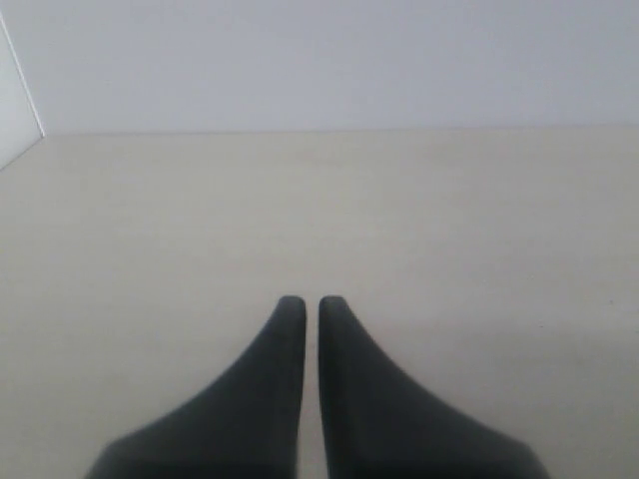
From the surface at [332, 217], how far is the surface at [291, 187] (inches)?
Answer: 3.2
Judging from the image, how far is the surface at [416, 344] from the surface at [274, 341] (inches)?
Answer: 11.1
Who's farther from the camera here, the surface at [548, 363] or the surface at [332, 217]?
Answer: surface at [332, 217]
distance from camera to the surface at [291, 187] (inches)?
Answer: 22.1
